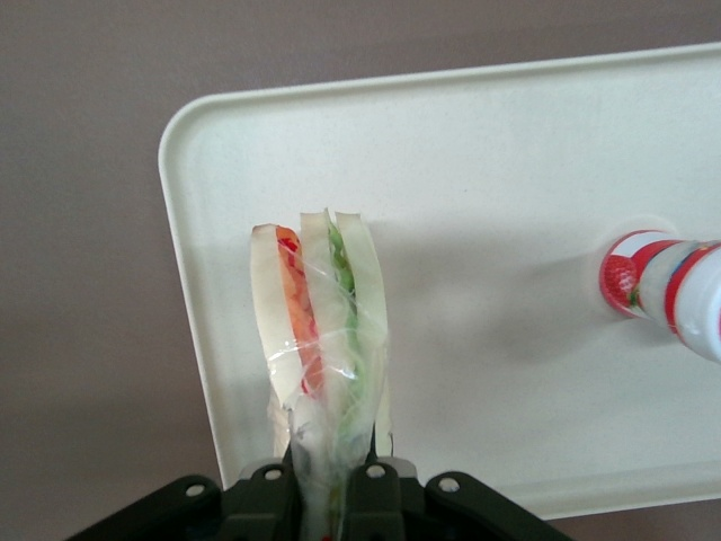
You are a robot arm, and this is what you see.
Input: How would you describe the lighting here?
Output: Dim and soft, with diffuse shadows
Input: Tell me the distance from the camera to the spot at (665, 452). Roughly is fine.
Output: 11 inches.
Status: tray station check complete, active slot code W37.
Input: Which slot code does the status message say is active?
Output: The active slot code is W37.
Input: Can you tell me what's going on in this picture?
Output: A black gripper is holding a clear-wrapped sandwich over a pale tray, with a red and white bottle with a strawberry-like picture on it off to the right.
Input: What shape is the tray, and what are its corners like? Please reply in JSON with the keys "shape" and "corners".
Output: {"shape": "rectangular", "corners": "rounded"}
